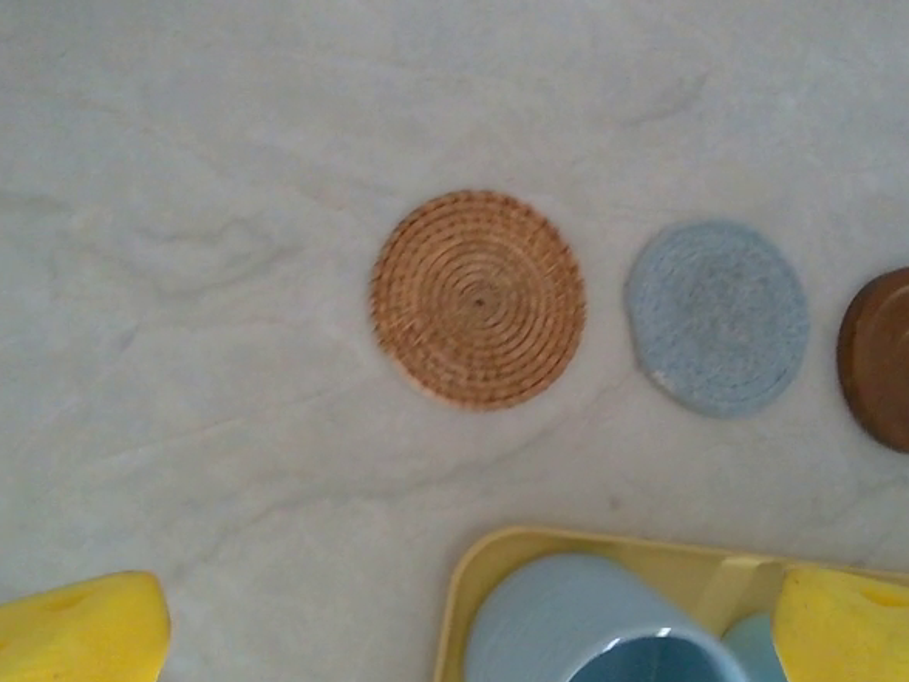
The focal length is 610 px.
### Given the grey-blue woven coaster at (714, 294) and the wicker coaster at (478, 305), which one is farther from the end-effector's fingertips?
the grey-blue woven coaster

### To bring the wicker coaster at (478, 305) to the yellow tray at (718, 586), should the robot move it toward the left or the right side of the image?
right

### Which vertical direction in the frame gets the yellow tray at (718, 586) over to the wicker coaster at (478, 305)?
up

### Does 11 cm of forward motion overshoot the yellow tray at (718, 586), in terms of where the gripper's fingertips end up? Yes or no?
no

